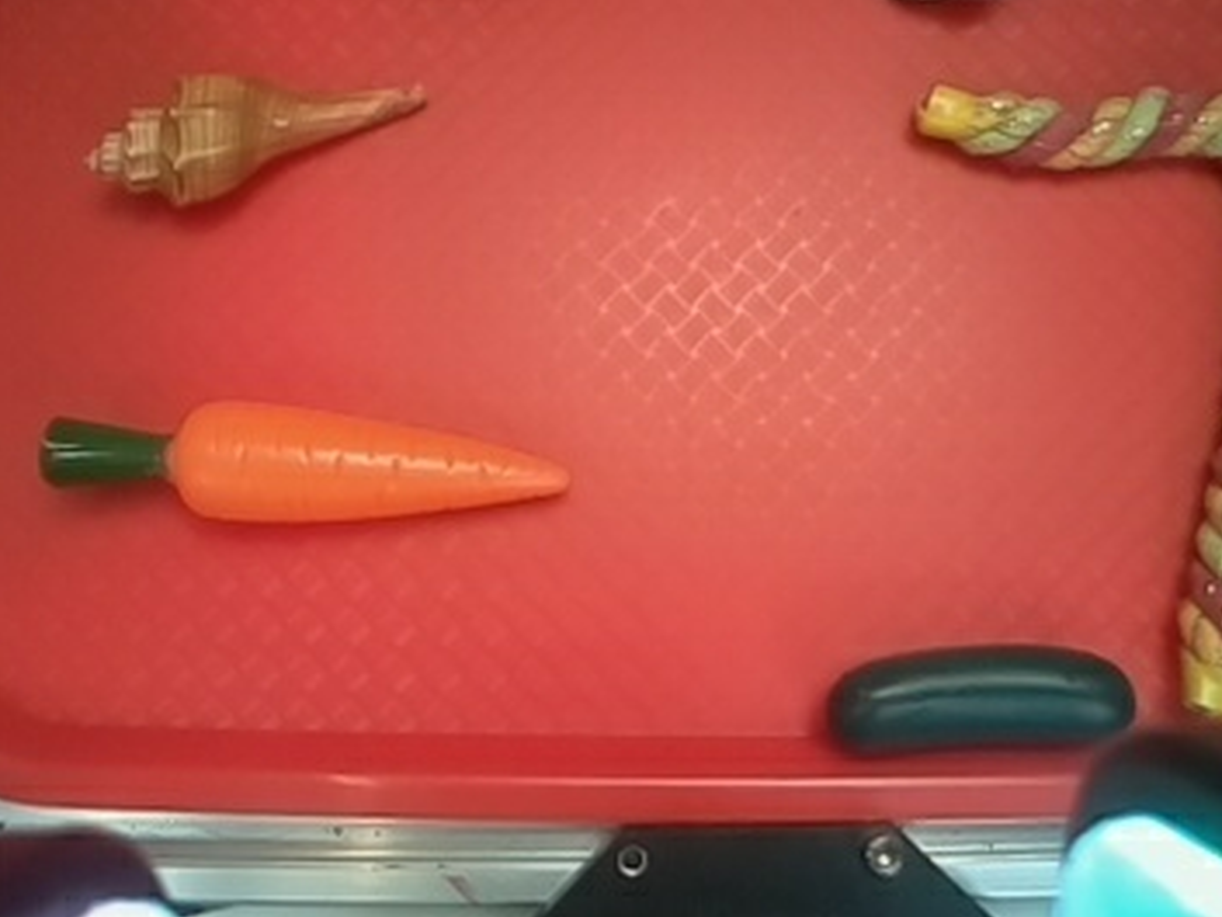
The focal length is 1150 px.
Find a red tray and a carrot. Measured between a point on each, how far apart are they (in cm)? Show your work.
Red tray: pixel (706, 356), depth: about 29.3 cm
Carrot: pixel (341, 463), depth: about 27.6 cm
Difference across the image: about 9.3 cm
Depth difference = 29.3 - 27.6 = 1.7 cm
Straight-line distance = sqrt(difference across the image^2 + depth difference^2) = sqrt(9.3^2 + 1.7^2) = 9.5 cm
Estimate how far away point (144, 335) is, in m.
0.29
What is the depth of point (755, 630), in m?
0.29
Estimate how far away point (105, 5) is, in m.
0.30
